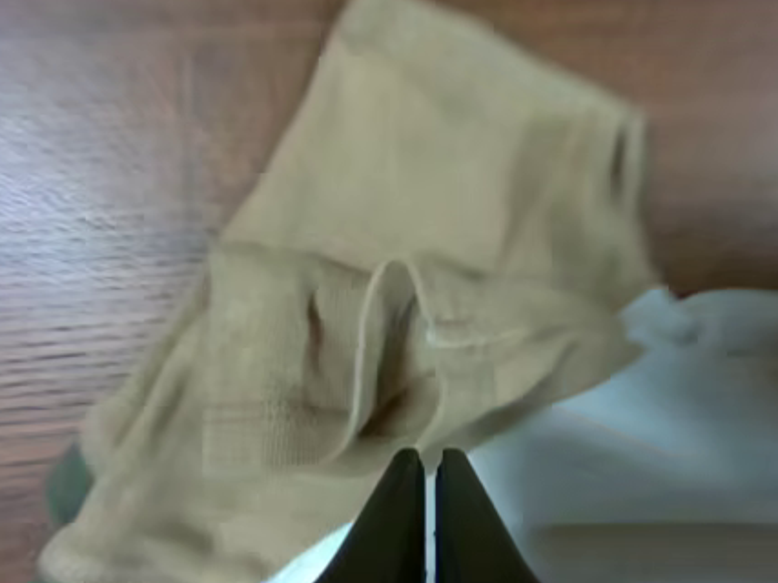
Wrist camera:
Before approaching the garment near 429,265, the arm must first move 0.001 m left and 0.010 m up.
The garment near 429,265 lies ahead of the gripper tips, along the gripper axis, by 0.058 m.
